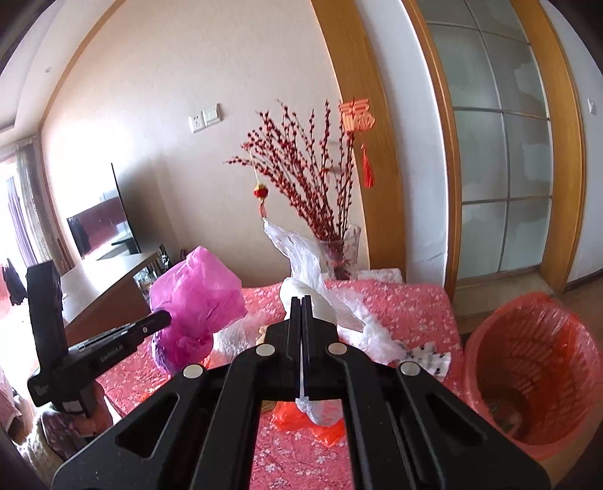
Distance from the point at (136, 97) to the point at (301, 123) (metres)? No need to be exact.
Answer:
1.01 m
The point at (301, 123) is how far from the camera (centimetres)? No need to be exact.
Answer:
80 cm
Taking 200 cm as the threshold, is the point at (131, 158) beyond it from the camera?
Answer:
no
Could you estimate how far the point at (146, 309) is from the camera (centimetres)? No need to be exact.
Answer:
74 cm
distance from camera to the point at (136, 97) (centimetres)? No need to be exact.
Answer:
87 cm
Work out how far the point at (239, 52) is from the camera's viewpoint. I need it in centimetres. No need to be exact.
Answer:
70 cm
